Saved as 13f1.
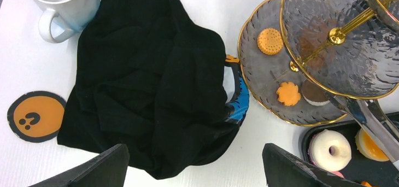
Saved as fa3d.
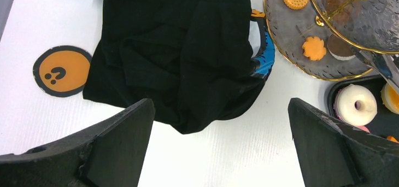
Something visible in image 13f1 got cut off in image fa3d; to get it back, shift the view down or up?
up
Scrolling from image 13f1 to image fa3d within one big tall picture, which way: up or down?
down
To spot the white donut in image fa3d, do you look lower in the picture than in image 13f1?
no
